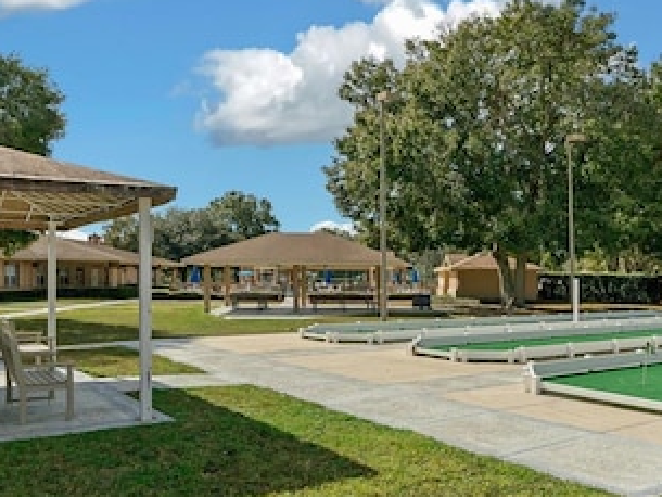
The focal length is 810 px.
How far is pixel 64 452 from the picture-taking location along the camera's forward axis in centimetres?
756

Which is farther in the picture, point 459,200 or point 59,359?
point 459,200

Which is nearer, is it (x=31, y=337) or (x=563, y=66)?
(x=31, y=337)

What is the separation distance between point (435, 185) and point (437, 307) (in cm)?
840

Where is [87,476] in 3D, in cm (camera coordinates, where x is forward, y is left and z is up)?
(676, 183, -174)

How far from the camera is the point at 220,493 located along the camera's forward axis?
6.22 meters

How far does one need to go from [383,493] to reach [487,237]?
1054 inches

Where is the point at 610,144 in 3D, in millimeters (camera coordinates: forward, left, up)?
(30160, -10886, 4032)

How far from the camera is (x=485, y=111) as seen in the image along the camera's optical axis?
33.0 m

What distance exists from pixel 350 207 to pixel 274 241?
440cm

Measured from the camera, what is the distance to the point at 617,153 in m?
30.4

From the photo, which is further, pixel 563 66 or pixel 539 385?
pixel 563 66

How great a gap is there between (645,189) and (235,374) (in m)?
23.1

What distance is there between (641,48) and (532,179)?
299 inches

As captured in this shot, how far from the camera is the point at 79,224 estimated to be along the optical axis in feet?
41.5

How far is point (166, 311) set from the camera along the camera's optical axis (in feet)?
111

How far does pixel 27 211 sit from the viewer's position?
12592mm

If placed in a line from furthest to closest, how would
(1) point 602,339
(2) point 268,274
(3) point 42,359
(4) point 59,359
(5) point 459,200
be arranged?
(2) point 268,274, (5) point 459,200, (1) point 602,339, (4) point 59,359, (3) point 42,359

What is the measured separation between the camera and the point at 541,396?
35.7 feet

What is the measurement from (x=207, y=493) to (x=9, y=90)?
2125 centimetres

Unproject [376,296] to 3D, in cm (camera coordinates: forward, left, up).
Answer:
(3763, -218, -216)

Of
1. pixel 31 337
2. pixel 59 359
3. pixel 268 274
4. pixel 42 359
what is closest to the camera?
pixel 42 359

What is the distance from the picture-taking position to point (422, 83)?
33250mm
